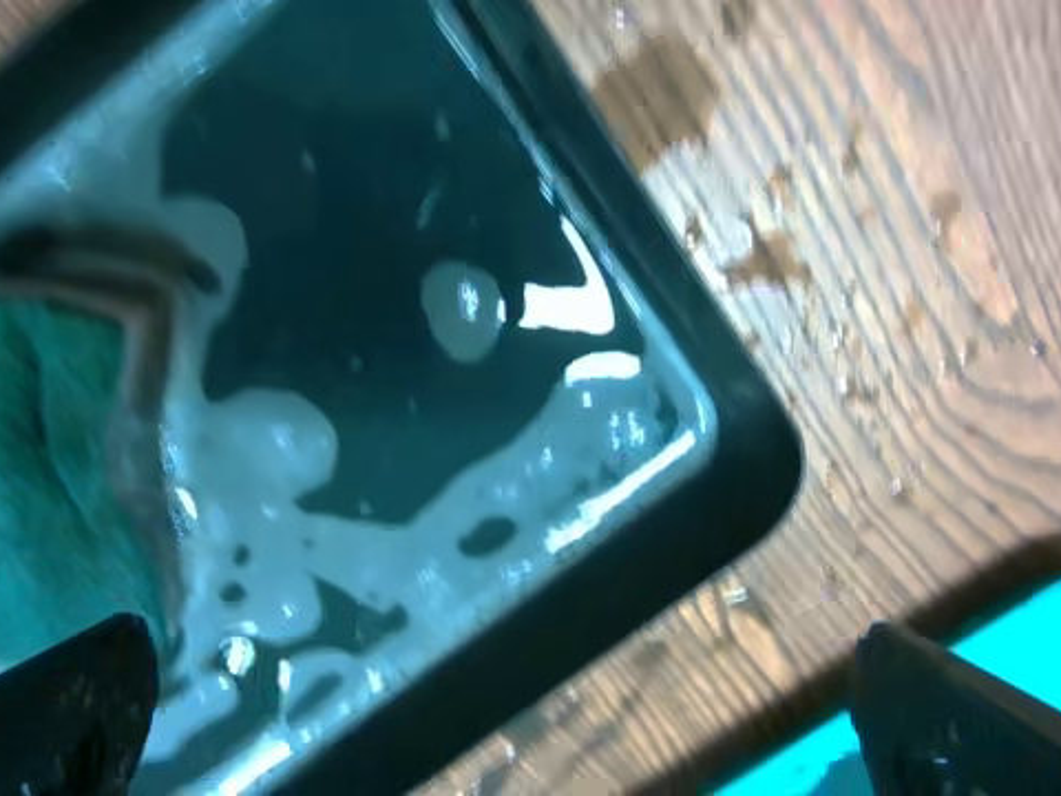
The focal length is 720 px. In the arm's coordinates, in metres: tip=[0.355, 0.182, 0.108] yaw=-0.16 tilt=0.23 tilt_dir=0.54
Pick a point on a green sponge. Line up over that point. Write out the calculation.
Green sponge: at (38, 478)
Where the gripper would land: (432, 401)
Offset right in the picture ~ -0.098 m
Offset up in the picture ~ -0.011 m
Picture right, in the arm's axes = (cos(yaw), sin(yaw)) = (cos(-0.16), sin(-0.16)) = (0.987, -0.159)
Picture up, in the arm's axes = (-sin(yaw), cos(yaw)) = (0.159, 0.987)
Move = offset right * picture right + offset up * picture up = -0.098 * (0.987, -0.159) + (-0.011) * (0.159, 0.987) = (-0.098, 0.005) m
Goal = tip + move = (0.355, 0.182) + (-0.098, 0.005) = (0.257, 0.187) m
Distance to move = sqrt((-0.098)**2 + 0.005**2) = 0.098 m
Lined up before moving (within 0.02 m)? 0.098 >= 0.02, so no
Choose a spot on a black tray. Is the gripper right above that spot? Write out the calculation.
Black tray: at (456, 332)
Where the gripper would land: (432, 401)
Offset right in the picture ~ 0.007 m
Offset up in the picture ~ 0.019 m
Picture right, in the arm's axes = (cos(yaw), sin(yaw)) = (cos(-0.16), sin(-0.16)) = (0.987, -0.159)
Picture up, in the arm's axes = (-sin(yaw), cos(yaw)) = (0.159, 0.987)
Move = offset right * picture right + offset up * picture up = 0.007 * (0.987, -0.159) + 0.019 * (0.159, 0.987) = (0.010, 0.018) m
Goal = tip + move = (0.355, 0.182) + (0.010, 0.018) = (0.365, 0.200) m
Distance to move = sqrt(0.010**2 + 0.018**2) = 0.021 m
Lined up (within 0.02 m)? 0.021 >= 0.02, so no
